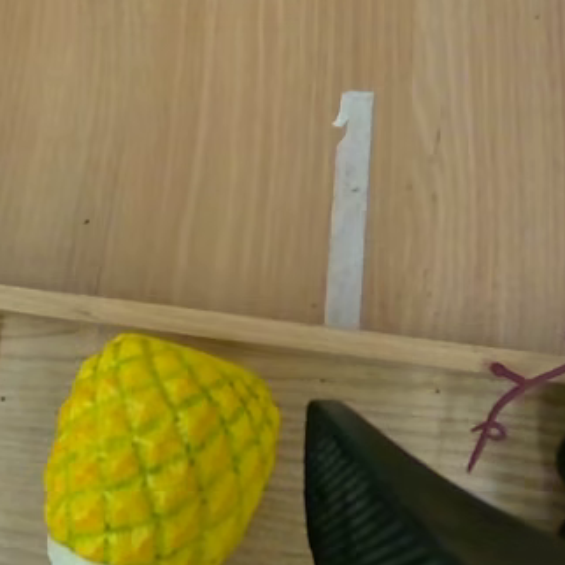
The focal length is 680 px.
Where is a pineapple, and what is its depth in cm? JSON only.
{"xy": [158, 471], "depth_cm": 16.2}
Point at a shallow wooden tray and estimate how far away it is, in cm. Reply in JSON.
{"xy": [9, 351], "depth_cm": 23.2}
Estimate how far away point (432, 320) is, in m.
0.231
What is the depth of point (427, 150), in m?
0.247
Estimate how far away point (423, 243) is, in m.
0.238
